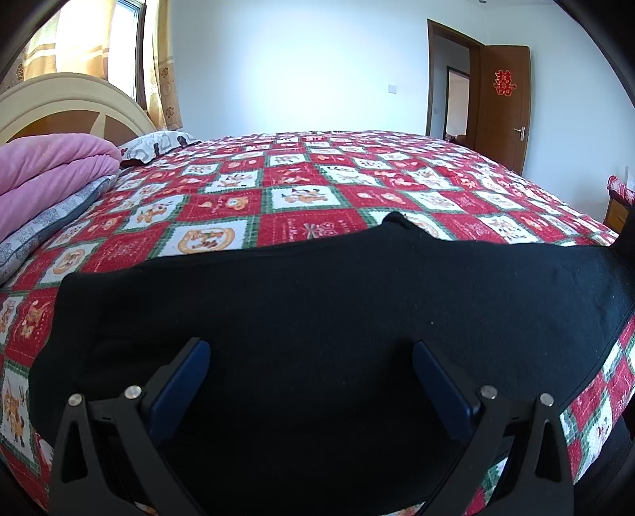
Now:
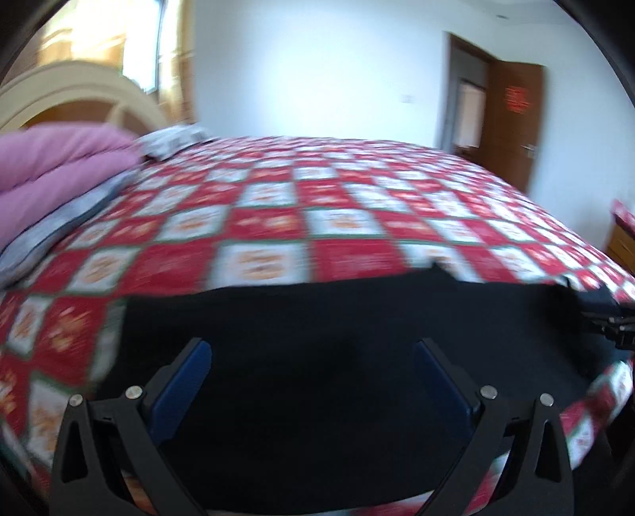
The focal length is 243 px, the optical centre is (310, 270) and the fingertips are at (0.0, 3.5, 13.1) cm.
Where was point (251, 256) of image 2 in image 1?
[201, 233]
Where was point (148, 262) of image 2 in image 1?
[106, 250]
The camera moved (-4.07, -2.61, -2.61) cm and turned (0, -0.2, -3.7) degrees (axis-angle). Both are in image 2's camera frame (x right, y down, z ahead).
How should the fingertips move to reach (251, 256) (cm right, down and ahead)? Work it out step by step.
In image 1: (201, 233)
Lens distortion: too large to triangulate
Estimated depth ≈ 23.3 cm
Right of the camera ≈ -5.8 cm
Down from the camera ≈ -1.4 cm
From the fingertips = (right, down, depth) − fingertips = (-5.8, -1.4, 23.3) − (0.0, 3.5, 13.1) = (-5.8, -4.9, 10.2) cm
Is that point where the fingertips would close? no
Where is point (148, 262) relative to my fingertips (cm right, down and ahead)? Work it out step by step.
In image 1: (106, 250)
Lens distortion: too large to triangulate
Estimated depth ≈ 21.8 cm
Right of the camera ≈ -17.3 cm
Down from the camera ≈ -0.9 cm
From the fingertips = (right, down, depth) − fingertips = (-17.3, -0.9, 21.8) − (0.0, 3.5, 13.1) = (-17.3, -4.4, 8.7) cm
Is that point where the fingertips would close? no
